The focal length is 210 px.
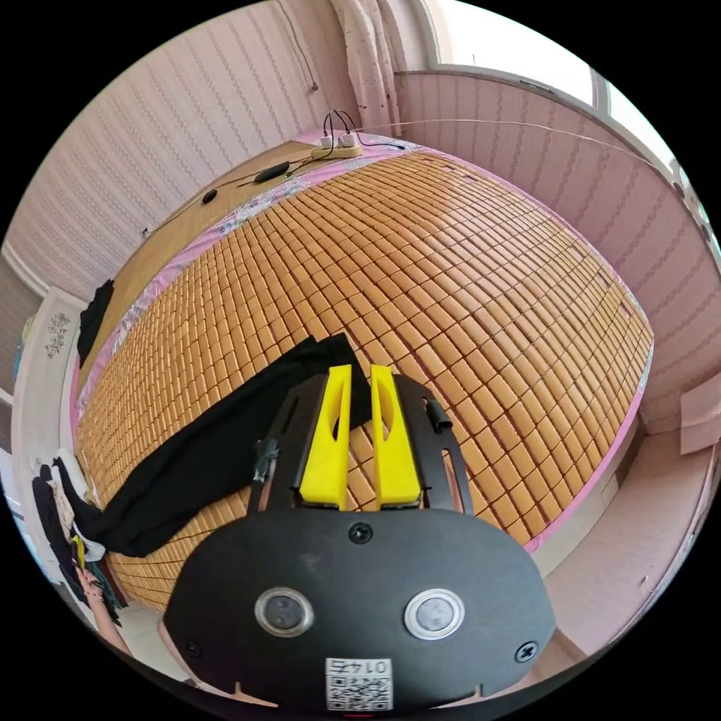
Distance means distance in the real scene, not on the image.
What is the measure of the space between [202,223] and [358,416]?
0.946 meters

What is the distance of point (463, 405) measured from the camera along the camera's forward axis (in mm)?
232

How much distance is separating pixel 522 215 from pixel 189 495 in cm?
87.1

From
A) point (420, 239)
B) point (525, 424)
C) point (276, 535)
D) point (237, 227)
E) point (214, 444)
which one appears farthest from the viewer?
point (237, 227)

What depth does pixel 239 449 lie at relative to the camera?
25.6 cm

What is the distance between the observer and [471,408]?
229 mm

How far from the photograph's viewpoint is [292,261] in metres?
0.365

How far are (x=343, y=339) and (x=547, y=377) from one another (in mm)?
290

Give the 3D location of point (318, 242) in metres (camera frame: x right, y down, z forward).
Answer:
(-0.085, -0.243, 0.370)

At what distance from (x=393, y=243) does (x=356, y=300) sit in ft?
0.454

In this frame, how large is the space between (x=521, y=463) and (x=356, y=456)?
203 mm

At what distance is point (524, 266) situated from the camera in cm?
28.2

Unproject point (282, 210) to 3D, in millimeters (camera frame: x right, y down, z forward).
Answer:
(-216, -420, 455)

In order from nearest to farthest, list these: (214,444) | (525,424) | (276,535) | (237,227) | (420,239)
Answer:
(276,535) < (525,424) < (214,444) < (420,239) < (237,227)

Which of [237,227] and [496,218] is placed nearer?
[496,218]

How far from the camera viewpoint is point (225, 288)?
384mm

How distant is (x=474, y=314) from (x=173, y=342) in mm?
596

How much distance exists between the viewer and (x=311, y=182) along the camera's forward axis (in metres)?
0.499

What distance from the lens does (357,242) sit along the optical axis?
0.352 meters

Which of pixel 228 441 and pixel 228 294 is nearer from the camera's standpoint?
pixel 228 441

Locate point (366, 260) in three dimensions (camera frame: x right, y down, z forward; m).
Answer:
(0.008, -0.178, 0.331)

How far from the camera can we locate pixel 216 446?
10.32 inches

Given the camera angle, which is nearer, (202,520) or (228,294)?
(202,520)
